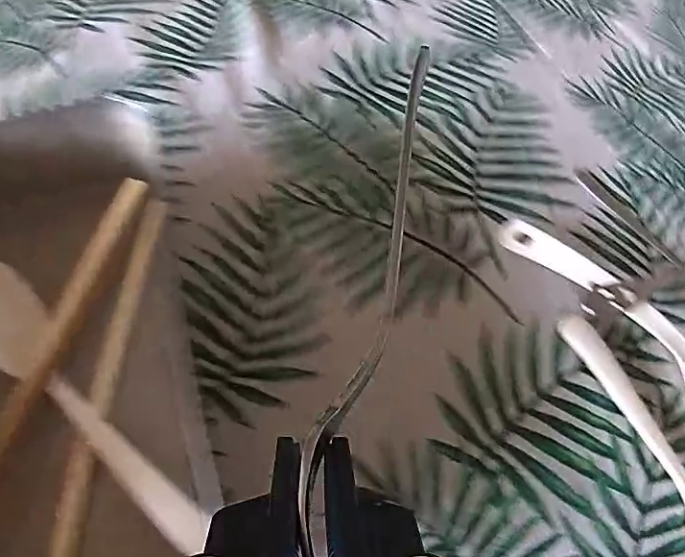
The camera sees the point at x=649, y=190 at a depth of 31.3 centimetres.
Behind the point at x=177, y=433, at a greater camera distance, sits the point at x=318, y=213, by 6.7 centimetres.
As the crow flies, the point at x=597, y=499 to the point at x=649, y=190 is 19.1 centimetres.
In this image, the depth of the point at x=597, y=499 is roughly 20.9 centimetres.
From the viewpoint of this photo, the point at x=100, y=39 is 34.3 centimetres away.
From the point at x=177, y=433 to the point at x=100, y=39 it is 27.3 centimetres.
